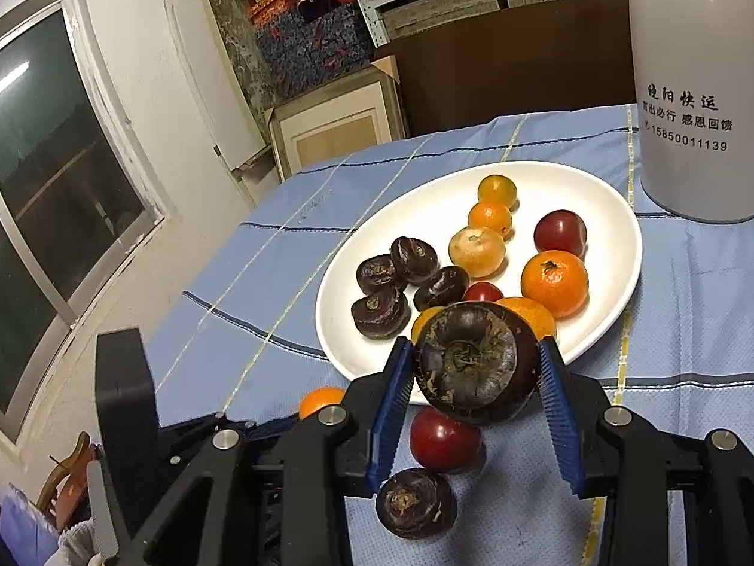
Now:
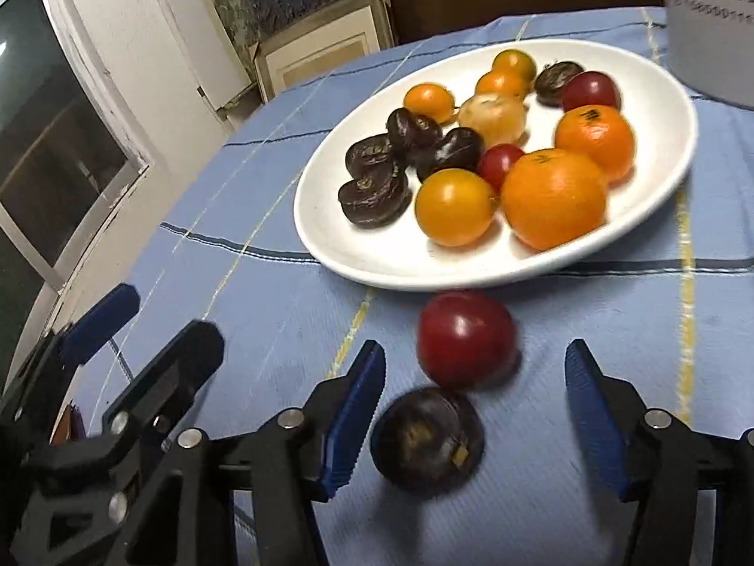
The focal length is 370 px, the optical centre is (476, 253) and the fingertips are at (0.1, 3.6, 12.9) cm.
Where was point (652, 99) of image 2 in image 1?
[611, 231]
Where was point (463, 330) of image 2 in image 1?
[442, 435]
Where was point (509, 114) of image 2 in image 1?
[490, 251]
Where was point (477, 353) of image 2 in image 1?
[452, 450]
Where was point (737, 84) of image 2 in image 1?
[697, 202]
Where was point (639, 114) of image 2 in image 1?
[600, 244]
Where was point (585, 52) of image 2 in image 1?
[560, 178]
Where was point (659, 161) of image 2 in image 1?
[610, 291]
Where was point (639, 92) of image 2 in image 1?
[602, 224]
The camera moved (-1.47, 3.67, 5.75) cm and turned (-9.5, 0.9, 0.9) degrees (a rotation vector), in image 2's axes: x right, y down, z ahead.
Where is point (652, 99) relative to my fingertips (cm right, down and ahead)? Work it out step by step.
Match in image 1: (611, 231)
Lens distortion: too large to triangulate
Depth by eye ≈ 20.2 cm
Right of the camera ≈ 11.2 cm
Down from the camera ≈ -9.8 cm
From the fingertips = (right, down, depth) - fingertips = (11.2, -9.8, 20.2) - (0.1, 3.6, 12.9) = (11.1, -13.4, 7.3) cm
Between the fingers? no
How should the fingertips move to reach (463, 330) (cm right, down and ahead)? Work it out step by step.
Match in image 1: (442, 435)
Lens distortion: too large to triangulate
Depth by eye ≈ 12.5 cm
Right of the camera = (x - centre x) × depth / focal length = (463 - 476) × 12.5 / 370 = -0.4 cm
Down from the camera = (y - centre y) × depth / focal length = (330 - 253) × 12.5 / 370 = 2.6 cm
From the fingertips = (right, down, depth) - fingertips = (-0.4, 2.6, 12.5) - (0.1, 3.6, 12.9) = (-0.5, -1.0, -0.4) cm
Between the fingers? maybe
